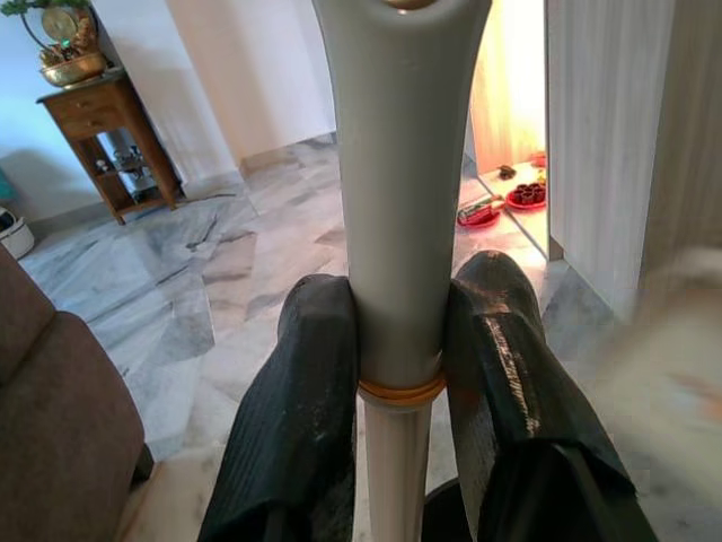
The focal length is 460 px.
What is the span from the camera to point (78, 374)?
83.4cm

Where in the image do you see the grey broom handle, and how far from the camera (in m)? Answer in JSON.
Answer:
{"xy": [401, 171], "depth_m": 0.073}

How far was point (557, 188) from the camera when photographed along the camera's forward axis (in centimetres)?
111.5

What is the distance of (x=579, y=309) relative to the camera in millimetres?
1102

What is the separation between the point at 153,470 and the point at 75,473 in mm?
250

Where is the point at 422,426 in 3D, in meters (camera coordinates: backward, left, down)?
(-0.117, -0.014, 0.039)

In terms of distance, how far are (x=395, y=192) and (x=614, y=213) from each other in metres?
0.953

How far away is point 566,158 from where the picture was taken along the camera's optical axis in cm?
103.0

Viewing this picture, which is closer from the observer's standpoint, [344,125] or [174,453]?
[344,125]

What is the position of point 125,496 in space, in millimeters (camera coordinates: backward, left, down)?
(-899, 471, 440)

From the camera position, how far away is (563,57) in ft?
3.056

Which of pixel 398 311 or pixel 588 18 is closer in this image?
pixel 398 311

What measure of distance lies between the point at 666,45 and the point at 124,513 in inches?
49.89

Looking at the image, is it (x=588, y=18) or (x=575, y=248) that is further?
(x=575, y=248)

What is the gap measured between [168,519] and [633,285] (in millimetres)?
1024

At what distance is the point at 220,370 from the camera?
1.243 metres

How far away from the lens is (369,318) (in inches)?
3.48

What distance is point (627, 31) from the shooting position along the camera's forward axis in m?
0.724
